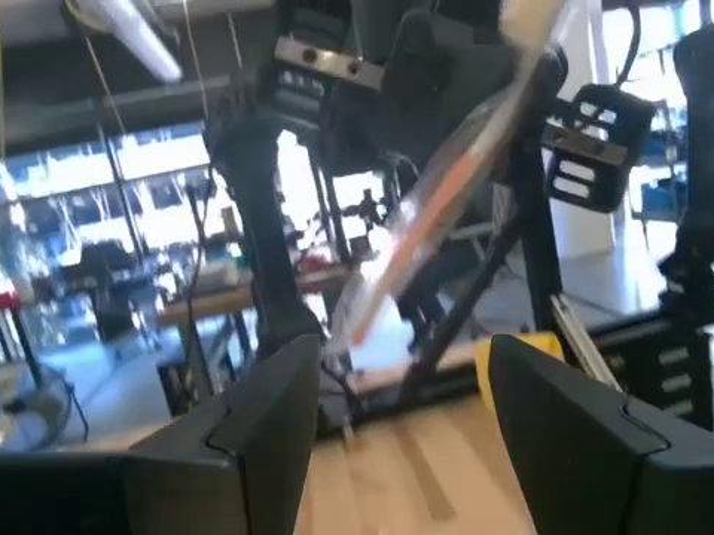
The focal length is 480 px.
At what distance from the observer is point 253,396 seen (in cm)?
7.4

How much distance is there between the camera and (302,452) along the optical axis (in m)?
0.086

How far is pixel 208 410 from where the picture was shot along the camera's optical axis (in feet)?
0.225

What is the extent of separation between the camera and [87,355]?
3.915 meters

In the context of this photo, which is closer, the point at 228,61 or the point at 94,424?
the point at 94,424

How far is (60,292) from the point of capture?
3879mm

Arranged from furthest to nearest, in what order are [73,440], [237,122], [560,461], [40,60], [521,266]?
[40,60] → [73,440] → [521,266] → [237,122] → [560,461]

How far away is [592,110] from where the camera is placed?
230 mm

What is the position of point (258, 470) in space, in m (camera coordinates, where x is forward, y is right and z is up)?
(0.062, -0.013, -0.026)

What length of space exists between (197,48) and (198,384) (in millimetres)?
3072

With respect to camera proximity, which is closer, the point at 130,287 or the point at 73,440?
the point at 73,440

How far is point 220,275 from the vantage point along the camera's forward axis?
2.060 meters

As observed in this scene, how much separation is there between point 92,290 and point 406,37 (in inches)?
168.30

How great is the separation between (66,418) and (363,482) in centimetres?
298.3

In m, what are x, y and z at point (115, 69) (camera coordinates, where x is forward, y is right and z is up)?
(3.876, -1.928, 1.585)

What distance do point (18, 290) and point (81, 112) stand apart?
1.503 m

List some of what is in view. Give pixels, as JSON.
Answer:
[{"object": "wrapped orange toothbrush", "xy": [448, 201]}]

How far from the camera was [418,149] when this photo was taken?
20.1 centimetres
